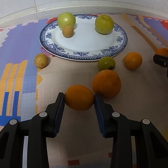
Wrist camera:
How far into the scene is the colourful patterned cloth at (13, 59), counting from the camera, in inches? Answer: I'd estimate 8.0 inches.
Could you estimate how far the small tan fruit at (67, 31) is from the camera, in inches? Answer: 8.9 inches or so.
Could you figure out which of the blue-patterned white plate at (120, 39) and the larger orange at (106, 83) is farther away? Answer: The farther one is the blue-patterned white plate.
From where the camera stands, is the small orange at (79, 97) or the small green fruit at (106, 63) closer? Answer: Closer: the small orange
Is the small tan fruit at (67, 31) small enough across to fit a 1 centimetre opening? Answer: No
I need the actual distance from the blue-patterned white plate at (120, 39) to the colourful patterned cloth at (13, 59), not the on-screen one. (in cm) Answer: About 25.6 centimetres, straight-line.
